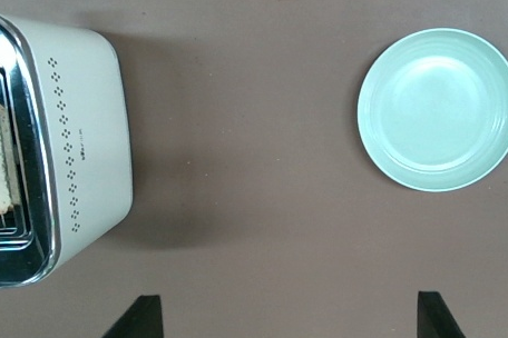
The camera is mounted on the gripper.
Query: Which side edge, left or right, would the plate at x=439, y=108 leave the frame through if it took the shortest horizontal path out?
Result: right
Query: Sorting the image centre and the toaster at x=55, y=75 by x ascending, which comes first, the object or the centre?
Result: the object
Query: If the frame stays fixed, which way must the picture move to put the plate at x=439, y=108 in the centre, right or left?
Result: left
